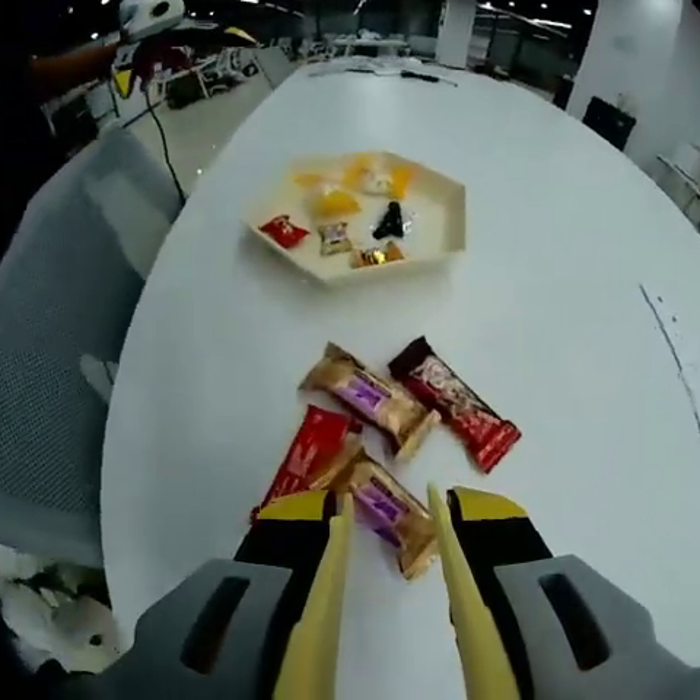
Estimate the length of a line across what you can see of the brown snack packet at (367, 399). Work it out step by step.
True size ≈ 8.3 cm
Edges: (318, 362), (421, 439)
Size in the image = sqrt((421 - 318)^2 + (439 - 362)^2) = 129 px
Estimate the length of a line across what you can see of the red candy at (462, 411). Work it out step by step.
True size ≈ 9.6 cm
Edges: (402, 351), (505, 454)
Size in the image = sqrt((505 - 402)^2 + (454 - 351)^2) = 146 px
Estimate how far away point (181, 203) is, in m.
0.301
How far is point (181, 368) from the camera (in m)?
0.194
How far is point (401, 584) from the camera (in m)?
0.144
